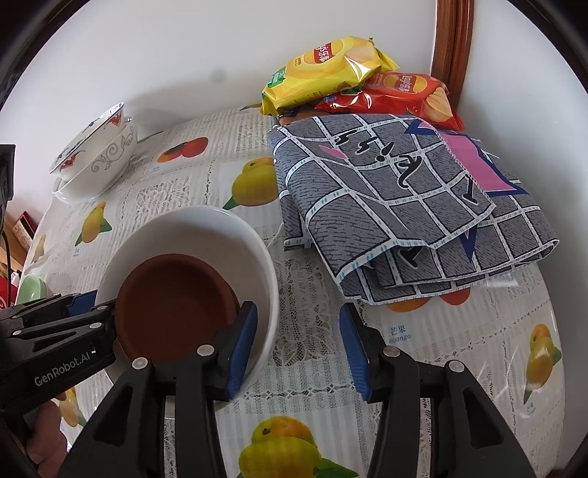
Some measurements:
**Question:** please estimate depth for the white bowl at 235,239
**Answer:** About 12.8 cm.

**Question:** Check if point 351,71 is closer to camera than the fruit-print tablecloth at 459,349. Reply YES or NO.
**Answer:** NO

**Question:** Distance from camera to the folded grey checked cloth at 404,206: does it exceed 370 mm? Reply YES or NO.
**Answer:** NO

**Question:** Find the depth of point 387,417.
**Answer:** Somewhere near 4.5 cm.

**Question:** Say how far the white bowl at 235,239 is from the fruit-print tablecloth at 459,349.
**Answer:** About 17.4 cm apart.

